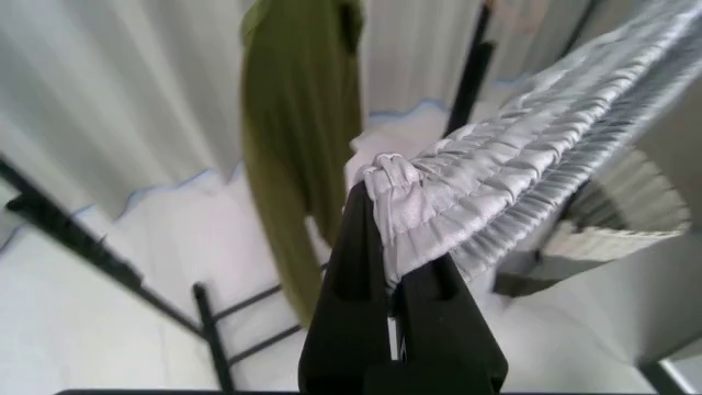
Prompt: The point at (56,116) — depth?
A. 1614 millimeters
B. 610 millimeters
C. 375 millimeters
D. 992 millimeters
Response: D

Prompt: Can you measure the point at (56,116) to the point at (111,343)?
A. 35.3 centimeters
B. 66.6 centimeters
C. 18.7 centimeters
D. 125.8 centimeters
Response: B

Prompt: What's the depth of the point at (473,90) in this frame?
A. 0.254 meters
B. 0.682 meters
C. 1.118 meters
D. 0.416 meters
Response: B

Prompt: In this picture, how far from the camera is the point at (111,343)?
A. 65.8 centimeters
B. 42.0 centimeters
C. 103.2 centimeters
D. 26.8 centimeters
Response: C

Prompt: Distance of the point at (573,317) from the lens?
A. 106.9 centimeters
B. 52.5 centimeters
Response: A

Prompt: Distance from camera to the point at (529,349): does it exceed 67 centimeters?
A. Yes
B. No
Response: A

